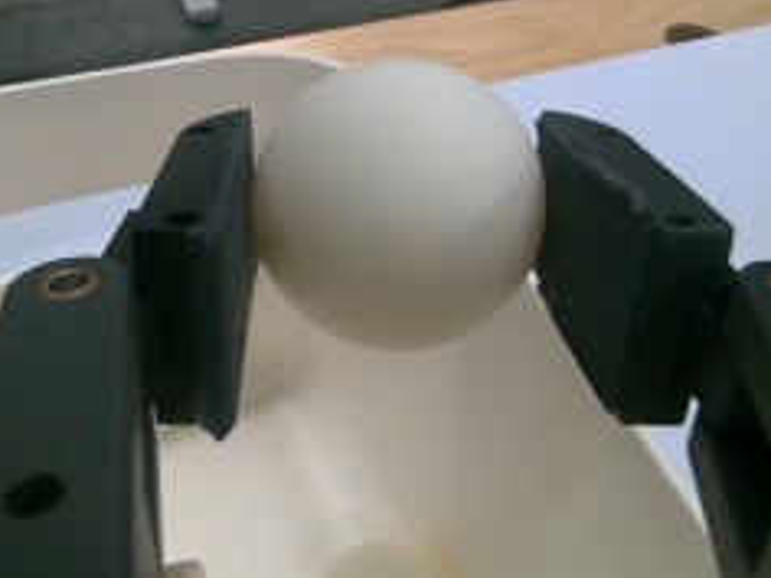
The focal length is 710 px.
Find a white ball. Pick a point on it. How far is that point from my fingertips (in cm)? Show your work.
Where the fingertips would meet: pixel (379, 201), depth ~ 10.8 cm
White ball: pixel (400, 204), depth ~ 9.9 cm
Ahead = object depth - fingertip depth = 9.9 - 10.8 = -0.9 cm
Right of the fingertips ~ 0.2 cm
Down from the fingertips ~ 0.1 cm
Straight-line distance = sqrt(ahead**2 + right**2 + down**2) = sqrt((-0.9)**2 + 0.2**2 + 0.1**2) = 0.9 cm
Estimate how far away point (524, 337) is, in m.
0.150
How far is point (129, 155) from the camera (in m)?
0.182
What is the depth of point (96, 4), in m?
1.594
